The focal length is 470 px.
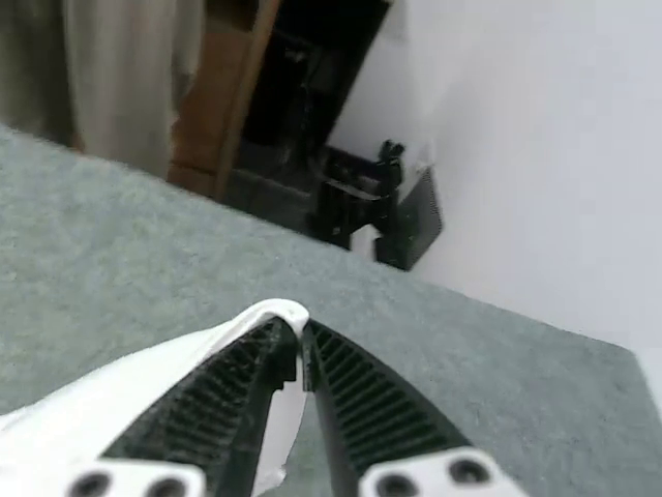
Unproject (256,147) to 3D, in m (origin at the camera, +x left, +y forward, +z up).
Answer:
(0.215, 1.461, 0.295)

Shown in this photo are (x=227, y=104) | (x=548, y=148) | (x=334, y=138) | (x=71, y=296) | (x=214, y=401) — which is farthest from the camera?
(x=334, y=138)

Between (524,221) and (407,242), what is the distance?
43.2cm

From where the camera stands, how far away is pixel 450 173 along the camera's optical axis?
103.5cm

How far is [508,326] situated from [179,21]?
2.004ft

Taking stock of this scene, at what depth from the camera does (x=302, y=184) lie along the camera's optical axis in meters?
1.407

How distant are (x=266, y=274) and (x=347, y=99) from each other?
40.69 inches

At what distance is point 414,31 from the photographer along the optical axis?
46.42 inches

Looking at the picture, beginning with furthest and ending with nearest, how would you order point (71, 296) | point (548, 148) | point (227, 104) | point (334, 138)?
point (334, 138) → point (227, 104) → point (548, 148) → point (71, 296)

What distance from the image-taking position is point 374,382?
0.103 metres

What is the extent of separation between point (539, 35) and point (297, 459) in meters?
0.813

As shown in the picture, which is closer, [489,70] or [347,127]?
[489,70]

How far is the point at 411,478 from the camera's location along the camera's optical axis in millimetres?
76

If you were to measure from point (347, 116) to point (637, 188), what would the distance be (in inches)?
37.72

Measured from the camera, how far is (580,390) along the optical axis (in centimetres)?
45.8

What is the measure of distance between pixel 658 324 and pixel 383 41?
3.181 ft

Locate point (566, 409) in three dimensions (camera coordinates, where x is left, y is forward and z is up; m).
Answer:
(-0.224, 0.439, -0.155)

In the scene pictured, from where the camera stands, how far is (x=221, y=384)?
0.101m

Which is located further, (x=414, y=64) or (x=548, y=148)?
(x=414, y=64)

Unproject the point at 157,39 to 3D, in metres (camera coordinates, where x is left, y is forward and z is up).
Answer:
(0.228, 0.643, 0.276)

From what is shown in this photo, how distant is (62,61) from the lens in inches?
27.11

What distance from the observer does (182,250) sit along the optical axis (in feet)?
1.430

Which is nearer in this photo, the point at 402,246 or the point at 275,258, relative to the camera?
the point at 275,258
